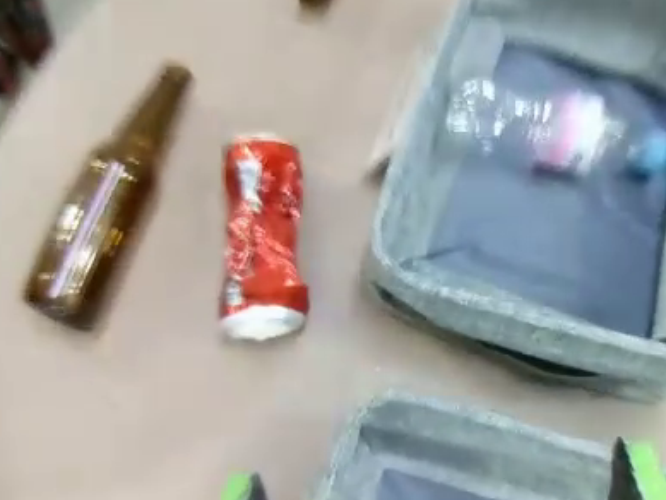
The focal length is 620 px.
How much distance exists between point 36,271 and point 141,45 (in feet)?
0.722

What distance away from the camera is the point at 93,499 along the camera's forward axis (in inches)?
13.89

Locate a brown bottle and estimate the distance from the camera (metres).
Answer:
[105, 240], 0.376 metres

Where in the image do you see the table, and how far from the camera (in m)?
(53, 403), 0.375 m

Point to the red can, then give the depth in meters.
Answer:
[262,237], 0.377 meters

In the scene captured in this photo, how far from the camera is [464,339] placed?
0.393 m

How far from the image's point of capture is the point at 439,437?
1.059ft

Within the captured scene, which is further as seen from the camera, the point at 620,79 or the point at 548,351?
the point at 620,79

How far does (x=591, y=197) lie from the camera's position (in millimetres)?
424

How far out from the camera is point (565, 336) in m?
0.303

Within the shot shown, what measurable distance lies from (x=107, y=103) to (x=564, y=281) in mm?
367

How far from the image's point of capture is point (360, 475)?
352mm

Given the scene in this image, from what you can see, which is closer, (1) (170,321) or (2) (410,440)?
(2) (410,440)

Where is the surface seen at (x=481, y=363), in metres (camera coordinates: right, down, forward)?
(0.096, 0.073, 0.387)

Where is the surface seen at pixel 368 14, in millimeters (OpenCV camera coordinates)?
(26, -197, 494)

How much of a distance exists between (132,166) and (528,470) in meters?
0.314

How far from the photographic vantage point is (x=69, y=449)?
364 mm

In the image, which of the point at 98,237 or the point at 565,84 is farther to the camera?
the point at 565,84

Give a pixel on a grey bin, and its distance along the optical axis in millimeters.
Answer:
(430,434), 321 millimeters

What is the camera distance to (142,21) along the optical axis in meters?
0.494

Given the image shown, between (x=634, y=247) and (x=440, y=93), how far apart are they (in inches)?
6.93
